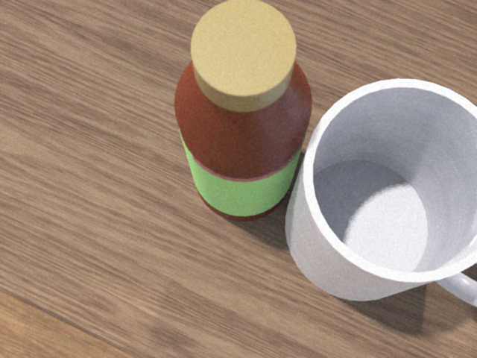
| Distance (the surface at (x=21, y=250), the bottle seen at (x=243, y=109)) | 0.173 meters |
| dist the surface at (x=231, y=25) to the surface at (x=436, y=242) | 0.157 meters |
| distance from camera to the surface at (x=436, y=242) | 0.292 meters |
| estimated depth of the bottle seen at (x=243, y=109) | 0.192 meters |
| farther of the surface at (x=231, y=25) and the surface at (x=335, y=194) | the surface at (x=335, y=194) |
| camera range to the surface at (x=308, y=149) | 0.224 meters |
